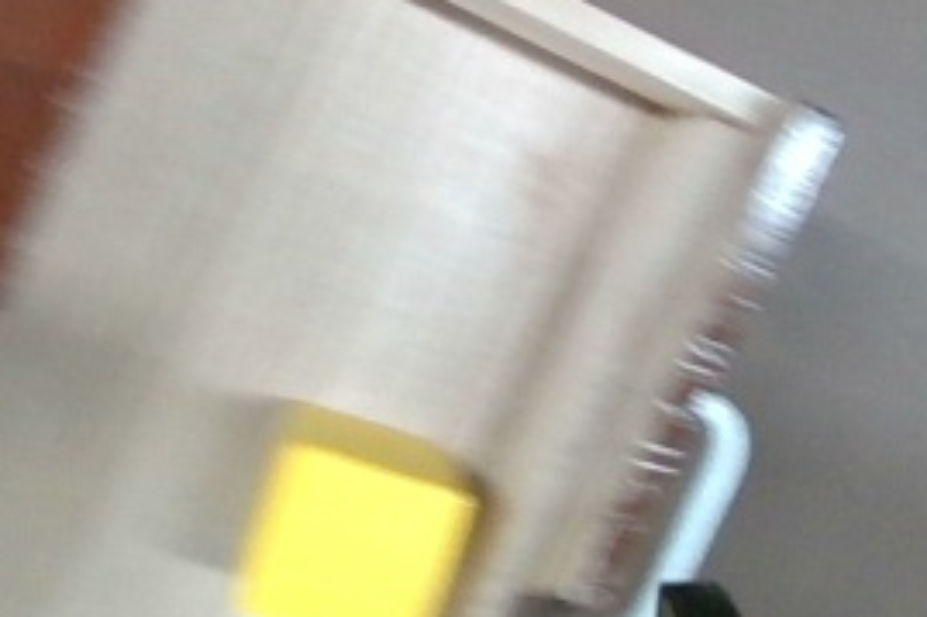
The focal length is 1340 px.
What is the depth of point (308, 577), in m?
0.35
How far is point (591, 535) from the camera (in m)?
0.35
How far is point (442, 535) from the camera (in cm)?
35.1
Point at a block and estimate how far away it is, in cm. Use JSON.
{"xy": [353, 546], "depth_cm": 34.9}
